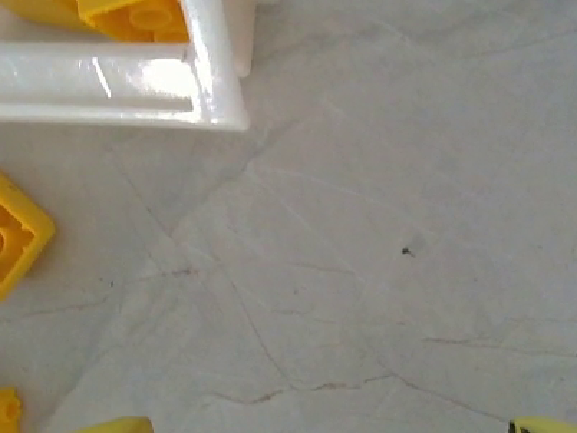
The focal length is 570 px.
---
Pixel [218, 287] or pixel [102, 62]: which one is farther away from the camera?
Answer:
I think pixel [218, 287].
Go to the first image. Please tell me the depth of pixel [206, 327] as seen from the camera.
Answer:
Around 20.7 cm.
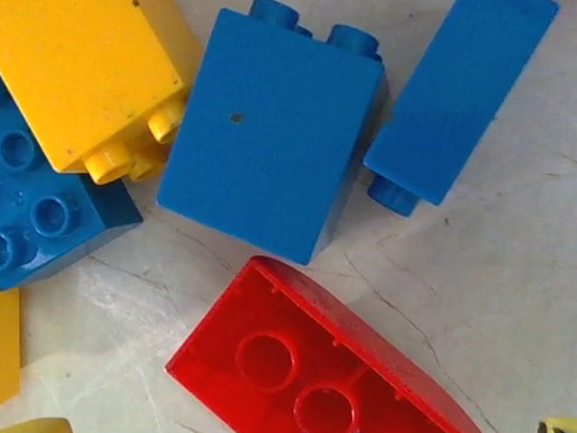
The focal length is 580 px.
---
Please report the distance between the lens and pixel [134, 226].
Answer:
It's 14.3 cm away.
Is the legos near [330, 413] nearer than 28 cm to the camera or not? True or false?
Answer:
True.
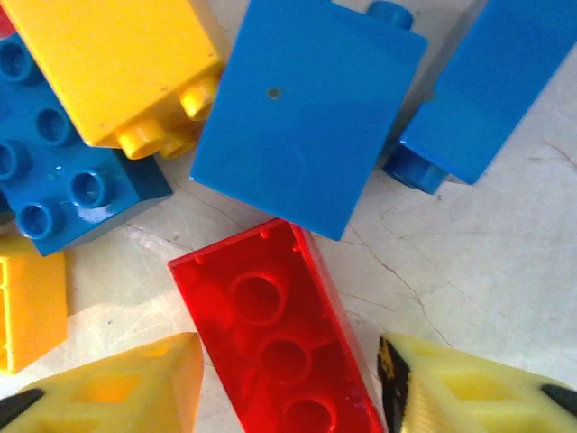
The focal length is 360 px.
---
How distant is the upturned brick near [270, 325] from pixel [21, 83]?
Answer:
~8.0 cm
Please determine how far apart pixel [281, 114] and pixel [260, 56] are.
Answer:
Looks like 1.1 cm.
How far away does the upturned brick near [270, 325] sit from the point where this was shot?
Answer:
The depth is 8.4 cm.
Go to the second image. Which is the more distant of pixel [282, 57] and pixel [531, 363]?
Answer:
I think pixel [531, 363].
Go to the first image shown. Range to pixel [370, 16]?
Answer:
Estimated at 20.2 cm.
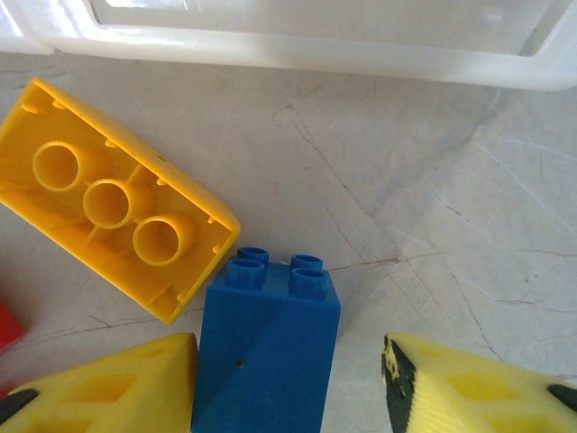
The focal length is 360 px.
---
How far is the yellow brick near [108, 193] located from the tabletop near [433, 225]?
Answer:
Roughly 9.4 cm in a straight line.
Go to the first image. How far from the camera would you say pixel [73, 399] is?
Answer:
I'd say 21.8 cm.
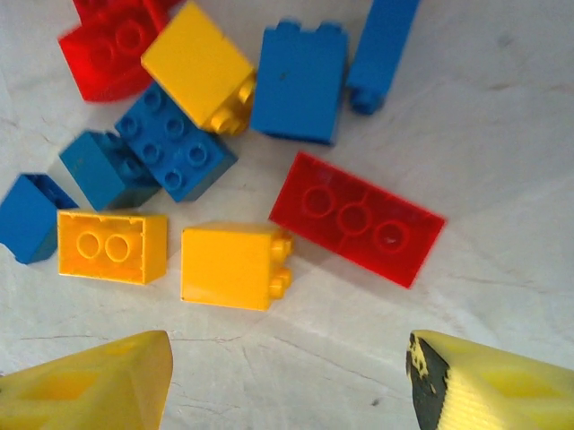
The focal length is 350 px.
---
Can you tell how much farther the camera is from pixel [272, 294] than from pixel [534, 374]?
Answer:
That's about 7.9 cm.
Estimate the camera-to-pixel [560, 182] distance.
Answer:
I'd say 14.4 cm.
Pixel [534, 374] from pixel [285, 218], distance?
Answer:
That's roughly 9.7 cm.
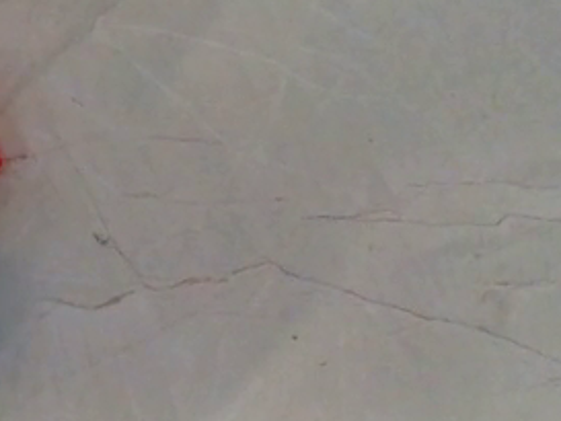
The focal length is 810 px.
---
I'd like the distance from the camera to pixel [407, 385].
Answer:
Estimated at 21.1 cm.
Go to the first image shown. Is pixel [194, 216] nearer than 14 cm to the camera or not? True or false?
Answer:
False.
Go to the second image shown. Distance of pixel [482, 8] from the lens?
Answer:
Its depth is about 9.6 cm.
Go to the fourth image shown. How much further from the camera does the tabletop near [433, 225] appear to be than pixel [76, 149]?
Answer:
It's 2.1 cm deeper.
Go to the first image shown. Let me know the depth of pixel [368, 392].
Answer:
The camera is 18.9 cm from pixel [368, 392].
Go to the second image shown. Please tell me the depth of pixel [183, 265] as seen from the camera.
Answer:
Somewhere near 14.3 cm.
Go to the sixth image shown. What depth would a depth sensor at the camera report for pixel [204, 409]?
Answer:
Roughly 21.8 cm from the viewpoint.
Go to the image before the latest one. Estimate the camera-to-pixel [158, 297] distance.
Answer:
I'd estimate 18.8 cm.
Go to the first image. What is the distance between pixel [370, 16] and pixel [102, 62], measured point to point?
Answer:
About 9.3 cm.
